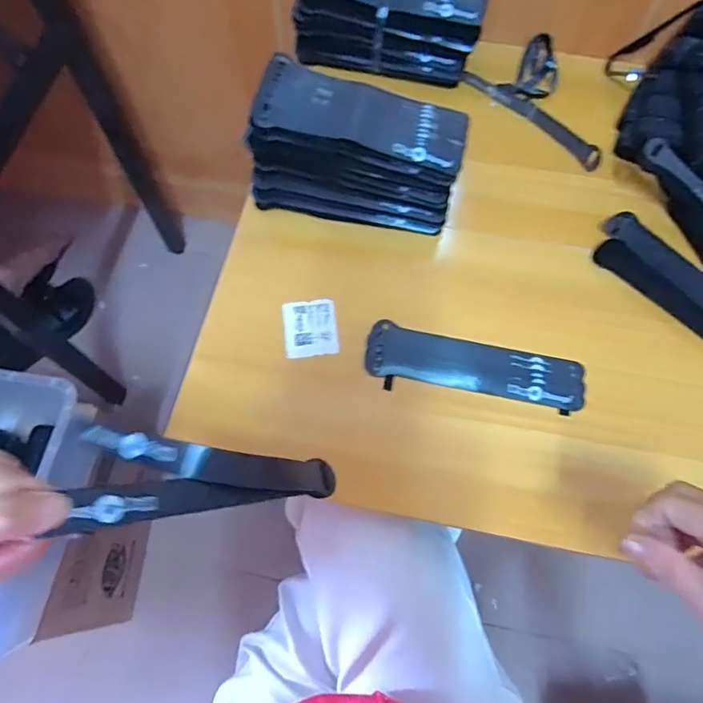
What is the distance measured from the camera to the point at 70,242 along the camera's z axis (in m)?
1.102

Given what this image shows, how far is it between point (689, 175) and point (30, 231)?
1.104 metres

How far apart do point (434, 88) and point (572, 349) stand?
354 mm

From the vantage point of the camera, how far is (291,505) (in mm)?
491

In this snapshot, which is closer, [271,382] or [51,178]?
[271,382]

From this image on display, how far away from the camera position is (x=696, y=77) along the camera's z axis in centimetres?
54.3

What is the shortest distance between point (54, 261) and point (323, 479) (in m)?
0.996

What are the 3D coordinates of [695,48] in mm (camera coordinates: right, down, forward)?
(373, -329, 550)

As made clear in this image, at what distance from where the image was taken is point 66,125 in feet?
3.193

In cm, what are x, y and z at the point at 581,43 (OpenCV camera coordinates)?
(28.7, -38.3, 63.1)

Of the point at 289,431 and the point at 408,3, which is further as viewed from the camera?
the point at 408,3

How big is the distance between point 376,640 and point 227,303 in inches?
12.88

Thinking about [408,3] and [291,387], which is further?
[408,3]

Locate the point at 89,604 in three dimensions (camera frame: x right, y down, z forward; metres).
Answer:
(-0.367, 0.353, 0.708)

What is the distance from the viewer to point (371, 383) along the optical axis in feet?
1.536

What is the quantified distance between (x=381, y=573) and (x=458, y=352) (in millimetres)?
209

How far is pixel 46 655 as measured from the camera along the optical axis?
0.727 m

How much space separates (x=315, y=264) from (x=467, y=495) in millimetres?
270

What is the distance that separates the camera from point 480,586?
33.35 inches

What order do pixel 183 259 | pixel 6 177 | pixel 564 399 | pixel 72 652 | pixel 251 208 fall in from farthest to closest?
pixel 183 259 → pixel 6 177 → pixel 72 652 → pixel 251 208 → pixel 564 399

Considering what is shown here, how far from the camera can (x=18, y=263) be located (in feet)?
3.333

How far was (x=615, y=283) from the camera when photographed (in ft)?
1.724

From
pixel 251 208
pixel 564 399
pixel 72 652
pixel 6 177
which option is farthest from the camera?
pixel 6 177
